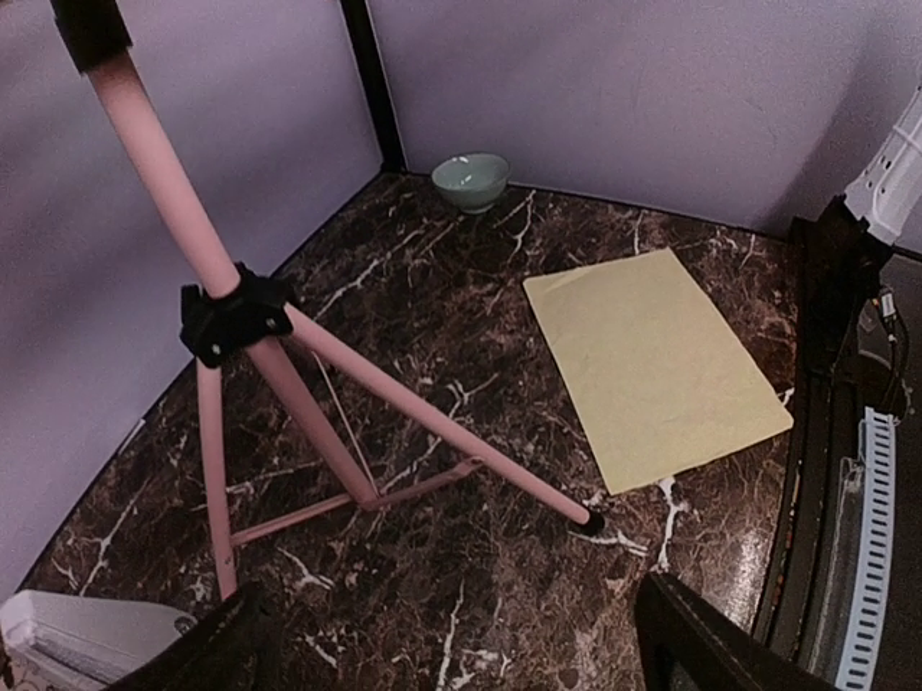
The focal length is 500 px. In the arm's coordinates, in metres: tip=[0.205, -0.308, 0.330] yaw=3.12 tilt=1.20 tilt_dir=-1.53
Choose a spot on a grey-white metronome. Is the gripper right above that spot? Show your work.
Grey-white metronome: pixel (88, 642)
Spot straight below the gripper: below the image
Offset right in the image ~ -0.279 m
Offset up in the image ~ -0.006 m (measured parallel to the ground, though from here the point appears above the landing spot)
Image right, in the arm's axes = (cos(yaw), sin(yaw)) = (cos(3.12), sin(3.12)) = (-1.000, 0.022)
Image up, in the arm's axes = (-sin(yaw), cos(yaw)) = (-0.022, -1.000)
Move = offset right * image right + offset up * image up = -0.279 * (-1.000, 0.022) + (-0.006) * (-0.022, -1.000) = (0.279, 0.000) m
Target = tip + move = (0.205, -0.308) + (0.279, 0.000) = (0.484, -0.308) m
Distance to move = sqrt(0.279**2 + 0.000**2) = 0.279 m
Lined up (within 0.02 m)? 0.279 >= 0.02, so no
